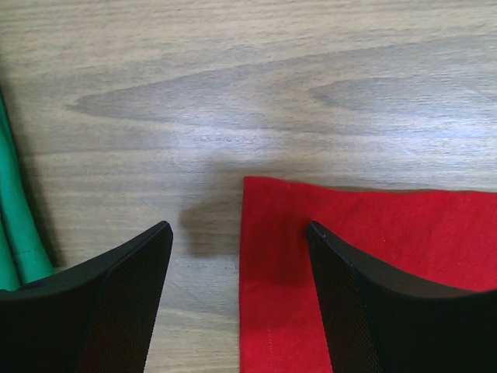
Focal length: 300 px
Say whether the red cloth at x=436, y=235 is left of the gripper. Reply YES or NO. NO
